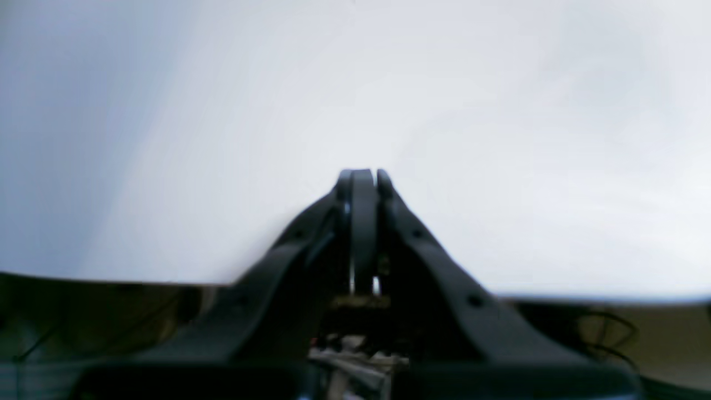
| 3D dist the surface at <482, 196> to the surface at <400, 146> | 4 centimeters |
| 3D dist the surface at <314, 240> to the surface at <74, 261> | 17 centimeters |
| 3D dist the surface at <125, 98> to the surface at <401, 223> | 21 centimeters |
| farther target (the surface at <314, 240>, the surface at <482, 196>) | the surface at <482, 196> |
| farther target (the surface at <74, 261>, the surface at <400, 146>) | the surface at <74, 261> |
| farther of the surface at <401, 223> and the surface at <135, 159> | the surface at <135, 159> |
